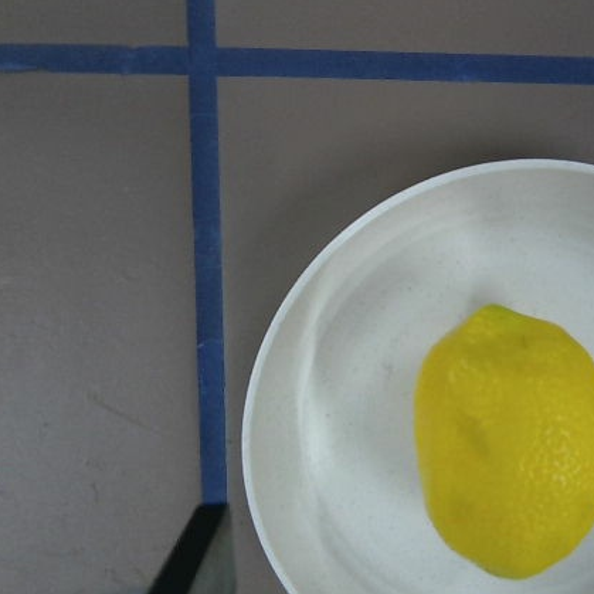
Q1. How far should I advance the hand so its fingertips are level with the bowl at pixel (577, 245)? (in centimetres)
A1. approx. 9 cm

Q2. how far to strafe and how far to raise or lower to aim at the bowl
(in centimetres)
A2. right: 6 cm; up: 6 cm

